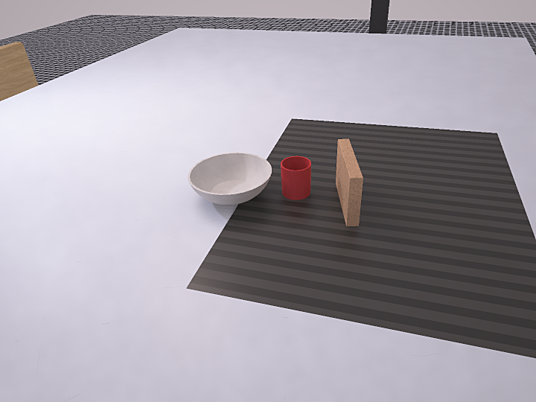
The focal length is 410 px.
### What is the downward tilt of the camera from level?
34°.

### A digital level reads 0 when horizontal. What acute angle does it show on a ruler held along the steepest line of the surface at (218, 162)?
65°.

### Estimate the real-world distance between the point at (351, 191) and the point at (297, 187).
4 in.

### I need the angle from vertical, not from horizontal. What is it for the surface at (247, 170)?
42°.

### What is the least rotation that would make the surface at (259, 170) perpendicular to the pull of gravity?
56°.

